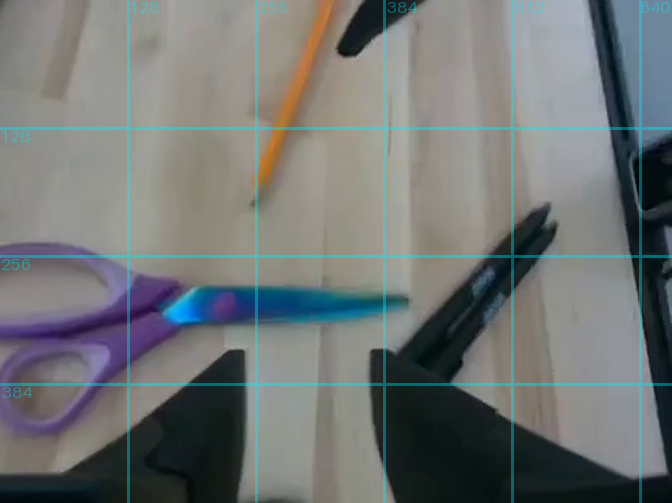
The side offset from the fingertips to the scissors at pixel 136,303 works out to 7 cm left.
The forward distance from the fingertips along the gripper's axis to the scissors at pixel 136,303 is 11 cm.
